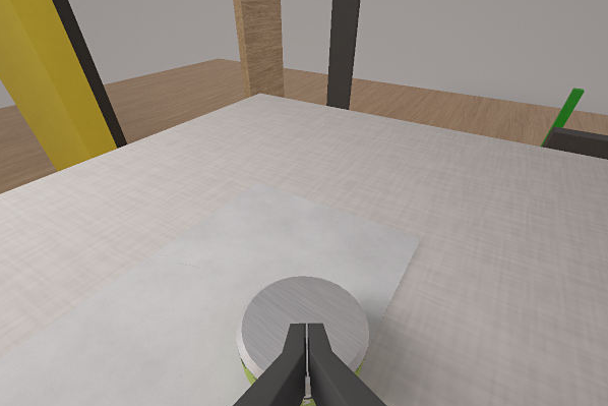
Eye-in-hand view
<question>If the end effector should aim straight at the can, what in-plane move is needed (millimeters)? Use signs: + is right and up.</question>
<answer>-4, +3</answer>
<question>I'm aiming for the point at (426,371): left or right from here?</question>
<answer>right</answer>
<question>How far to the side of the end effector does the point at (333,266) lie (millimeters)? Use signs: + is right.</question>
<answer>+26</answer>
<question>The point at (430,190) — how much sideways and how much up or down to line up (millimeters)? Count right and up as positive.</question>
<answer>+161, +89</answer>
